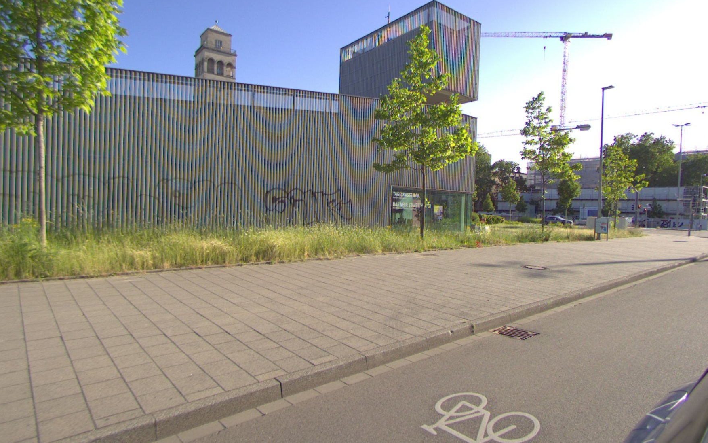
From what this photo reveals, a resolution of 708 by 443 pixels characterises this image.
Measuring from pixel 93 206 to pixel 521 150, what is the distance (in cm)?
2216

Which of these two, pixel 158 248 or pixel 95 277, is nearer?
pixel 95 277

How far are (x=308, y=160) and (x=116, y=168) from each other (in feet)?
26.5

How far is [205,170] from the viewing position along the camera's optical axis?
1593 centimetres

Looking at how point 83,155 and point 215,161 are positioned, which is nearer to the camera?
point 83,155

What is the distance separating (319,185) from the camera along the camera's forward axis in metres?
19.4

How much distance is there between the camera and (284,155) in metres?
18.1

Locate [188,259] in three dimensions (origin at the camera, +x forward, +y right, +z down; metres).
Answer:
(8.40, -3.53, 0.77)

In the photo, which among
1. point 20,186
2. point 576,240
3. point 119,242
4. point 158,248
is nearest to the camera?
point 158,248

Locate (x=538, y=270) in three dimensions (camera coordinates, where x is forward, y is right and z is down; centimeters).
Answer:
(1010, 452, 116)

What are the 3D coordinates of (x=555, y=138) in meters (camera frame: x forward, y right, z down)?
(22.50, 11.04, -4.42)

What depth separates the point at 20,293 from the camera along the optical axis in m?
5.53

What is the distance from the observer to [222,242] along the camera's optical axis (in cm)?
930

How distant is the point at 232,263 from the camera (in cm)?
872

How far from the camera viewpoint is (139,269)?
7561mm

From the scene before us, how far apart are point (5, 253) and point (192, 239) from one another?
10.4 ft

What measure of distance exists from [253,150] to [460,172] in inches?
552

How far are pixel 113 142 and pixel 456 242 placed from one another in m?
13.1

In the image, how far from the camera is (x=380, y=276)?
326 inches

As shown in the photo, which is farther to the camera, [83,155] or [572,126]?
[572,126]

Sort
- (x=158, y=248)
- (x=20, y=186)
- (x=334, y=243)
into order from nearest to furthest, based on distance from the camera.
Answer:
(x=158, y=248), (x=334, y=243), (x=20, y=186)

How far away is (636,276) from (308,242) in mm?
8217

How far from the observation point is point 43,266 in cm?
666
